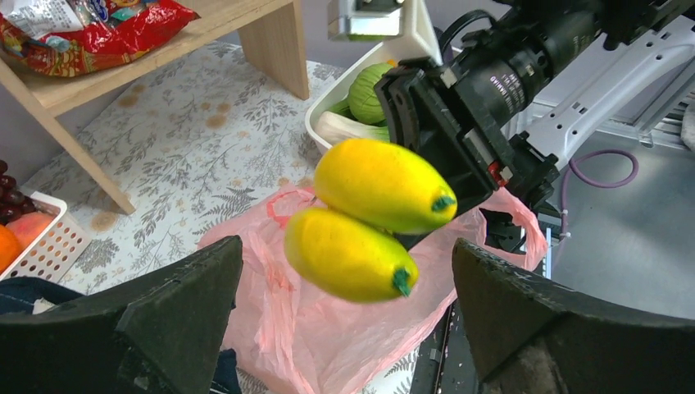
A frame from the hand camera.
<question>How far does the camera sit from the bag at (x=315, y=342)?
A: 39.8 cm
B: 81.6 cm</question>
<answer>A</answer>
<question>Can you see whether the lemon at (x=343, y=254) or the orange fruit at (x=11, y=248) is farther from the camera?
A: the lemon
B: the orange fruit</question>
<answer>B</answer>
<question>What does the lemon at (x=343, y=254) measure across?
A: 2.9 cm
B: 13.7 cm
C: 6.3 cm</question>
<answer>A</answer>
